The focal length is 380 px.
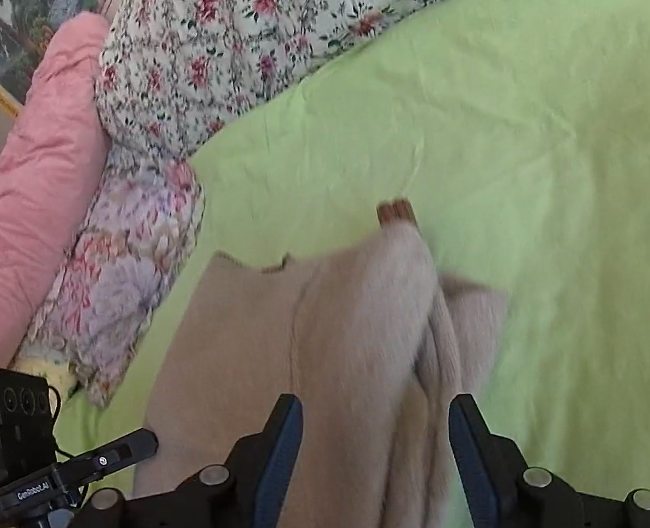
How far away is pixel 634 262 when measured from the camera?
13.9cm

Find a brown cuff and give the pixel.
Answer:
(396, 212)

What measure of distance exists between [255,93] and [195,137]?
17.4 cm

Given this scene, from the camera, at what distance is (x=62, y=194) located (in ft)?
1.92

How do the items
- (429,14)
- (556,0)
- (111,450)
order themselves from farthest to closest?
1. (429,14)
2. (556,0)
3. (111,450)

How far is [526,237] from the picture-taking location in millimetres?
203

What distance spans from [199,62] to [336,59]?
0.672 feet

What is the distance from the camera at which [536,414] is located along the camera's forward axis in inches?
5.63

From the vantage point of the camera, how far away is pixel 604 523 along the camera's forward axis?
5.1 centimetres

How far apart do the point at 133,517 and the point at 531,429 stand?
0.514 feet

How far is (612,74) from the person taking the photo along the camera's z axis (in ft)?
0.64

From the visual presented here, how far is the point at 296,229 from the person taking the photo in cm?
39.6

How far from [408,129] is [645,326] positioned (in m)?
0.27

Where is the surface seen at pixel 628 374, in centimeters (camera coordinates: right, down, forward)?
(12.3, 4.3, 11.5)

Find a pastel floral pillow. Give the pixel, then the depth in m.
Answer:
(129, 281), 0.609 m

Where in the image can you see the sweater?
[329, 392]

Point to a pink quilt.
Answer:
(5,192)

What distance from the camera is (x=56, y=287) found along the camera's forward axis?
0.58 metres

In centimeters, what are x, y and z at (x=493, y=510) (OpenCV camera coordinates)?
(3.4, 5.2, 6.3)

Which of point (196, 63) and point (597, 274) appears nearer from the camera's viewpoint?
point (597, 274)

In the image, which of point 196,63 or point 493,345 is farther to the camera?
point 196,63
